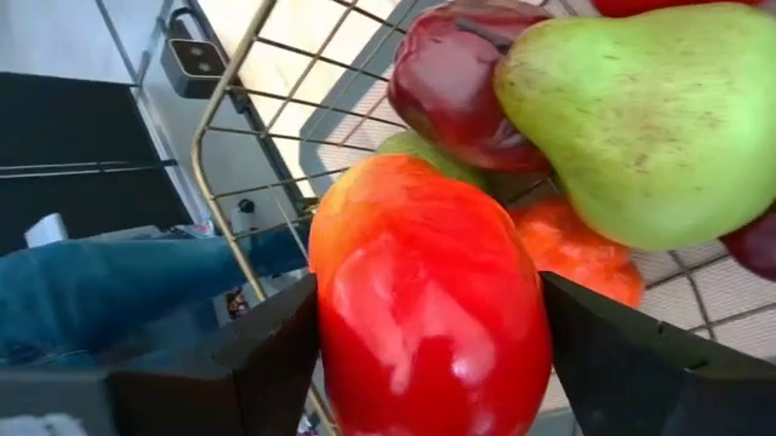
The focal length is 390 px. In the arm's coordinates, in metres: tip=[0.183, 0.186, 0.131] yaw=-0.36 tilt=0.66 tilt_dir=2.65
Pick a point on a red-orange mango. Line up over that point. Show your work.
Red-orange mango: pixel (432, 302)
Where the gripper would land: (427, 287)
Gap right in the picture ≈ 0.019 m
Gap up in the picture ≈ 0.014 m (as if seen from straight overhead; perspective puts the point's pixel below the landing spot)
Picture right, in the arm's axes = (cos(yaw), sin(yaw)) = (cos(-0.36), sin(-0.36)) = (0.936, -0.352)
Picture up, in the arm's axes = (-sin(yaw), cos(yaw)) = (0.352, 0.936)
Move = gap right × picture right + gap up × picture up = 0.019 × (0.936, -0.352) + 0.014 × (0.352, 0.936) = (0.023, 0.006) m
Target = tip + move = (0.183, 0.186) + (0.023, 0.006) = (0.206, 0.192) m
Distance to move = √(0.023² + 0.006²) = 0.024 m
Lined up already (within 0.02 m)? 0.024 ≥ 0.02, so no
